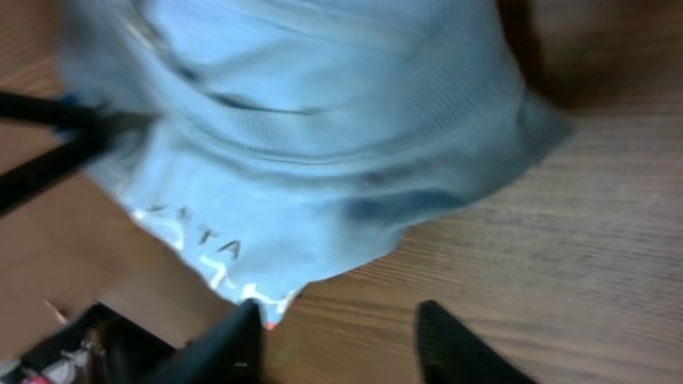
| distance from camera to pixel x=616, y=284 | 12 centimeters. |
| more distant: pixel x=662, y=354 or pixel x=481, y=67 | Pixel x=662, y=354. |
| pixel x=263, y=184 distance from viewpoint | 15 centimeters. |
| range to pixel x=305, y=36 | 11 centimeters. |
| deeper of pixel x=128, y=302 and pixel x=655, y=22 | Pixel x=128, y=302. |
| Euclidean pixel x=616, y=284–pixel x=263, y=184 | 14 centimeters. |
